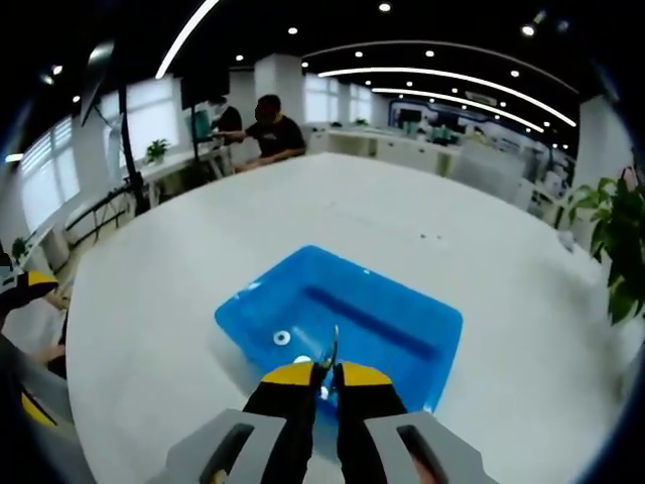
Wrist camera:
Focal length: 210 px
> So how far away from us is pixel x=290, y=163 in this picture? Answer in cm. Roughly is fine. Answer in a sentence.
Its depth is about 81 cm.
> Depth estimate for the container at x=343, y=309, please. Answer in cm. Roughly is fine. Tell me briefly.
22 cm.
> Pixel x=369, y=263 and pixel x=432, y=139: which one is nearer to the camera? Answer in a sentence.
The closer one is pixel x=369, y=263.
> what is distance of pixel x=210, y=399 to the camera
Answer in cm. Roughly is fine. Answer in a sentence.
Pixel x=210, y=399 sits about 14 cm away.
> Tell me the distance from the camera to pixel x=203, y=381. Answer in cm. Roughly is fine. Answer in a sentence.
It's 15 cm away.
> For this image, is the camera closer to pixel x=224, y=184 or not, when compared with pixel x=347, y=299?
No
